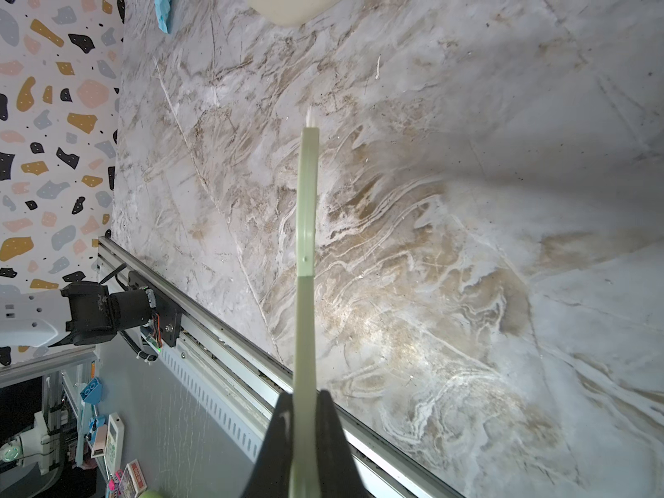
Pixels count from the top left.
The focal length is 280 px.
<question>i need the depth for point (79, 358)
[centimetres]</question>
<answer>approximately 66.3 centimetres</answer>
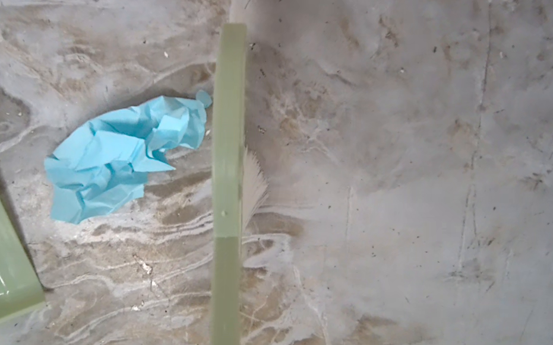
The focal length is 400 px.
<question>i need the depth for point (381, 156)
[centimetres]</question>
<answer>approximately 22.8 centimetres</answer>
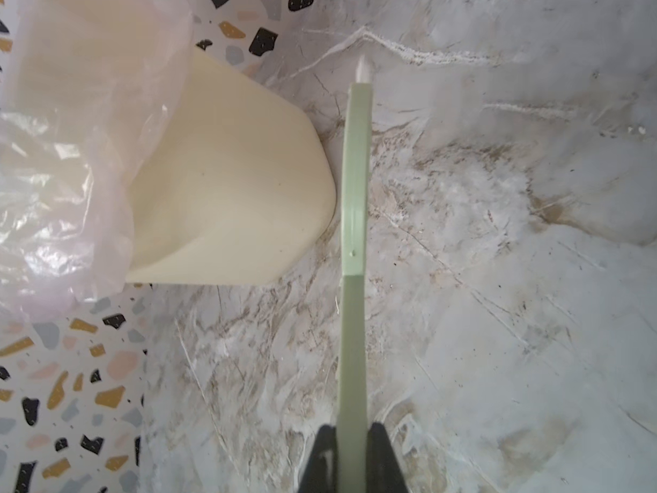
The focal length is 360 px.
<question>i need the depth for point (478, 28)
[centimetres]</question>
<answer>approximately 29.2 centimetres</answer>
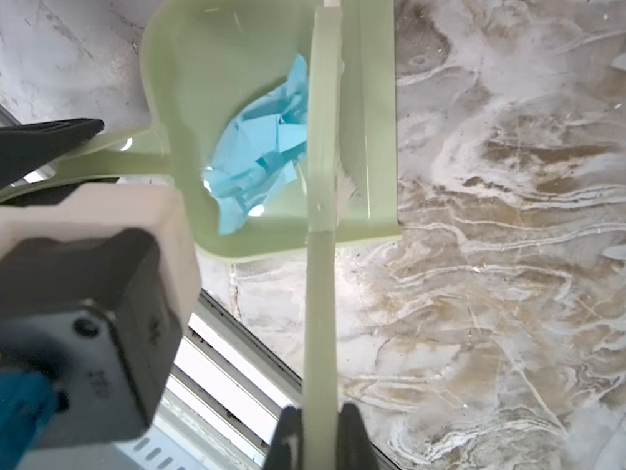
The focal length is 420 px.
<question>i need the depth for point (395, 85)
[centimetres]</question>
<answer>approximately 20.5 centimetres</answer>
